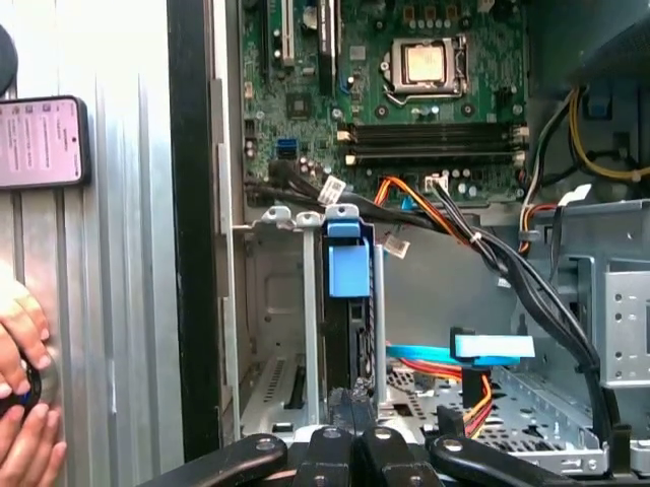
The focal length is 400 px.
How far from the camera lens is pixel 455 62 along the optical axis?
0.343 metres

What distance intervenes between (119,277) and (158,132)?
0.451 feet

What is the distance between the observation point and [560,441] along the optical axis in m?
0.231

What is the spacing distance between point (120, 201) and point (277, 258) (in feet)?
0.503

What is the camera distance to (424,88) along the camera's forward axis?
341 millimetres

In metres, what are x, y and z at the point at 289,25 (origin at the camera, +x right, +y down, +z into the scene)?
(-0.029, -0.184, 0.330)

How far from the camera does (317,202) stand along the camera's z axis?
0.947ft

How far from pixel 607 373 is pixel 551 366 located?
0.415ft

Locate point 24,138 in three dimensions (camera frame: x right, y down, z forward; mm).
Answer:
(-265, -97, 351)

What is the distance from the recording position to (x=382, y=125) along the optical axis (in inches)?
13.38

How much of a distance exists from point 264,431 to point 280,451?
125 mm

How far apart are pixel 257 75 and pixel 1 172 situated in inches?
9.58

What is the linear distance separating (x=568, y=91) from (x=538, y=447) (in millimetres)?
288

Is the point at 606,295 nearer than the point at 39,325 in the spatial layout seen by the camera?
Yes

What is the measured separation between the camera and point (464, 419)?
195mm

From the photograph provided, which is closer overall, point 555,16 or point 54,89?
point 555,16

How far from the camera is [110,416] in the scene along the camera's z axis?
374mm

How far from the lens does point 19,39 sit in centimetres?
36.0

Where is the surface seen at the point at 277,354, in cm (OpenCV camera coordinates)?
(-4.3, 9.6, 36.3)

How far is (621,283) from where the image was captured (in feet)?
0.670

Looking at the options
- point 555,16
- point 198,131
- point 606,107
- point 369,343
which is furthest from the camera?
point 606,107

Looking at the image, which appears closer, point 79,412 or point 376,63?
point 376,63

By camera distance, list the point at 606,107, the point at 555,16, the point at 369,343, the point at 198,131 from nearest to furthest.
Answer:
the point at 198,131 → the point at 369,343 → the point at 555,16 → the point at 606,107
